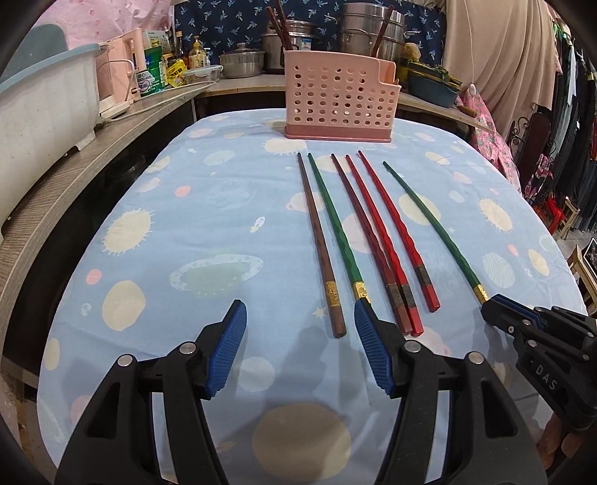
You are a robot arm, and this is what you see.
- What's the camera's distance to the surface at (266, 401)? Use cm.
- Roughly 10.7 cm
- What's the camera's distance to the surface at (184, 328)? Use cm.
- Roughly 13.4 cm
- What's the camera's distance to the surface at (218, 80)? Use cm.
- Roughly 65.5 cm
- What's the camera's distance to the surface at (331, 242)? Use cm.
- Roughly 19.0 cm
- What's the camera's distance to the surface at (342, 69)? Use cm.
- Roughly 25.6 cm
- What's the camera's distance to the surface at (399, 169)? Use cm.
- Roughly 28.2 cm
